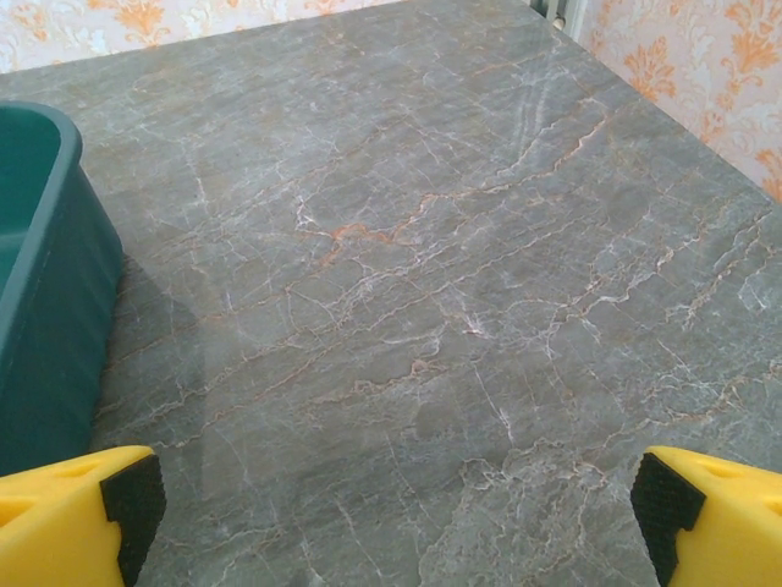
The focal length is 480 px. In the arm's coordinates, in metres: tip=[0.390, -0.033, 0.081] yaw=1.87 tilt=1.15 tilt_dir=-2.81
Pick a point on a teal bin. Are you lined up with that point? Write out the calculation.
Teal bin: at (61, 250)
Where the gripper would land, going straight down: (413, 546)
Offset right in the image ~ -0.114 m
Offset up in the image ~ 0.080 m
Image right, in the arm's axes = (cos(yaw), sin(yaw)) = (cos(1.87), sin(1.87)) = (-0.295, 0.956)
Image up, in the arm's axes = (-sin(yaw), cos(yaw)) = (-0.956, -0.295)
Move = offset right * image right + offset up * image up = -0.114 * (-0.295, 0.956) + 0.080 * (-0.956, -0.295) = (-0.043, -0.133) m
Goal = tip + move = (0.390, -0.033) + (-0.043, -0.133) = (0.347, -0.166) m
Distance to move = sqrt((-0.043)**2 + (-0.133)**2) = 0.140 m
Lined up (within 0.02 m)? 0.140 >= 0.02, so no
